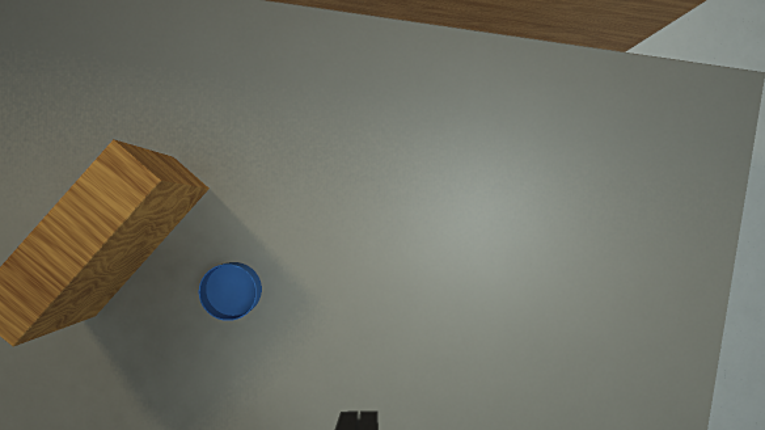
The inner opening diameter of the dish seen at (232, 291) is 0.064 m.
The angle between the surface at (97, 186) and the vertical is 90 degrees.
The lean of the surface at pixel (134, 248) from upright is 0 degrees.
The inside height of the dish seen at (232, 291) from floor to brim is 0.017 m.
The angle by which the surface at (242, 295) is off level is 0 degrees.
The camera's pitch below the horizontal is 88 degrees.
